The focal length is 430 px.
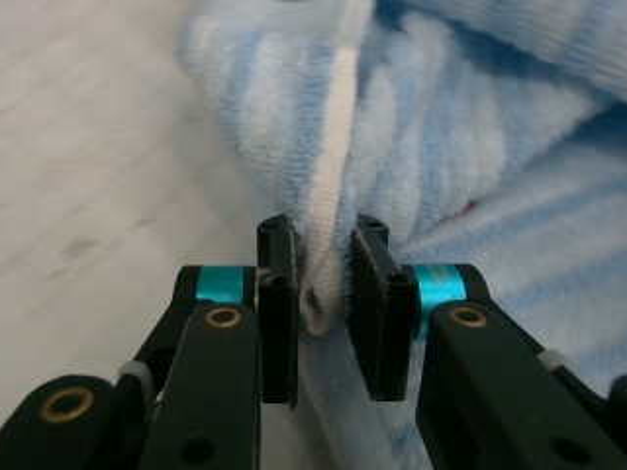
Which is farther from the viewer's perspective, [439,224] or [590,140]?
[590,140]

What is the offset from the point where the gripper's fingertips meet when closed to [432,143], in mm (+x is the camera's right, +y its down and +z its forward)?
(39, -35, 25)

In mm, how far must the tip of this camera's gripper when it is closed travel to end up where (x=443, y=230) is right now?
64

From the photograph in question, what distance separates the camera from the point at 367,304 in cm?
8.9

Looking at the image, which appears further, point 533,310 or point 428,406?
point 533,310

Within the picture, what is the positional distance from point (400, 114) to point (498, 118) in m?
0.040

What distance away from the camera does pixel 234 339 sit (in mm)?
63

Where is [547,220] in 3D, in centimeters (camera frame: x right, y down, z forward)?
(8.4, -0.5, 16.2)

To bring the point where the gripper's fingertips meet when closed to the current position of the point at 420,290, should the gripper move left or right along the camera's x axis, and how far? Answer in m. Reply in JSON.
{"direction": "right", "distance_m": 0.022}

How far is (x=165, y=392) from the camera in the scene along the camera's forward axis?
0.052 metres

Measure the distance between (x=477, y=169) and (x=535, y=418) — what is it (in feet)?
0.322

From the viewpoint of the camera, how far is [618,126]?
17.8 centimetres

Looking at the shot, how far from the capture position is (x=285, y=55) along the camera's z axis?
0.434 ft

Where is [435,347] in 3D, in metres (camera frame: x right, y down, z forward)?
(0.020, 0.018, 0.071)

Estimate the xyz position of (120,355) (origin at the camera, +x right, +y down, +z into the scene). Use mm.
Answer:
(-72, 45, 154)

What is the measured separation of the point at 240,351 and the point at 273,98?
3.15 inches

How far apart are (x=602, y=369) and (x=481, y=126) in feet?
0.267

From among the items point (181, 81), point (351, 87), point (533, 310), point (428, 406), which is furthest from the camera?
point (181, 81)

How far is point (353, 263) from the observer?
0.323 ft

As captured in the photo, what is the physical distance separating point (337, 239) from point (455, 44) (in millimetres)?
111

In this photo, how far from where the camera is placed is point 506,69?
6.56 inches

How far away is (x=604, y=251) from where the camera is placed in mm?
154

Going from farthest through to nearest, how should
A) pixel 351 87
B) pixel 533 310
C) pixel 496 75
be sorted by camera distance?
pixel 496 75 > pixel 533 310 > pixel 351 87

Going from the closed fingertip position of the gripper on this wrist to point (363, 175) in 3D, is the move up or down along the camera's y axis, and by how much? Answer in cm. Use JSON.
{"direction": "up", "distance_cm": 2.3}

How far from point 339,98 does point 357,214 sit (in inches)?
1.24

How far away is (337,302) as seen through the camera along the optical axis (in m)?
0.102

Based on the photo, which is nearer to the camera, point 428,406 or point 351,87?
point 428,406
